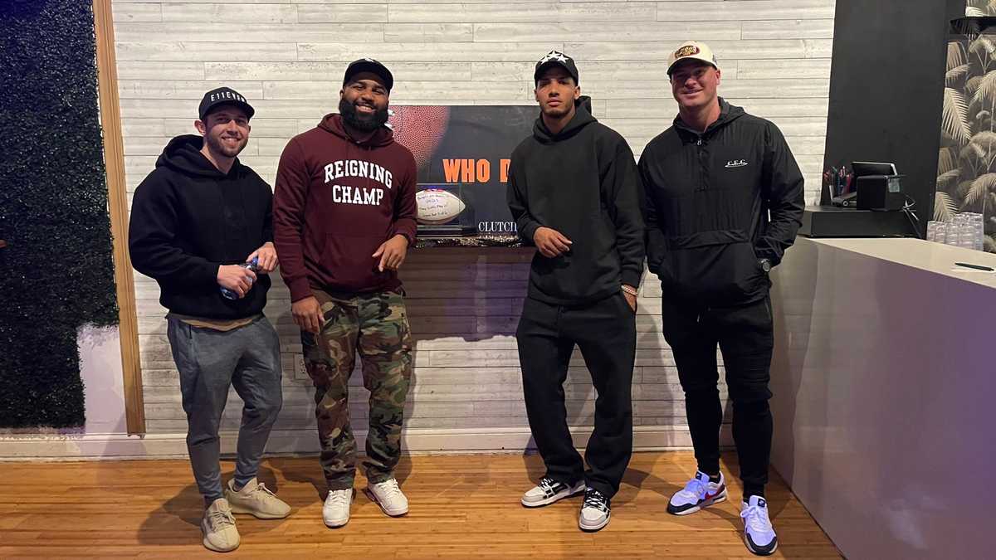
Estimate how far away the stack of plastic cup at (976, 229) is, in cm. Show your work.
Endpoints: (975, 212), (975, 249)
True span: about 15.5 cm
Span in the image = 249 - 212 = 37 px
Focal length: about 650 px
Distance = focal length * true span / span in the image = 650 * 15.5 / 37 = 272.3 cm
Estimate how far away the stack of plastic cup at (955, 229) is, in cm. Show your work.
Endpoints: (960, 213), (959, 246)
True span: about 14.0 cm
Span in the image = sqrt((960 - 959)^2 + (246 - 213)^2) = 33 px
Distance = focal length * true span / span in the image = 650 * 14.0 / 33 = 275.8 cm
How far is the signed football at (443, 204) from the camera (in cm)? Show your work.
Endpoints: (416, 206), (465, 206)
True span: about 21.5 cm
Span in the image = 465 - 416 = 49 px
Distance = focal length * true span / span in the image = 650 * 21.5 / 49 = 285.2 cm
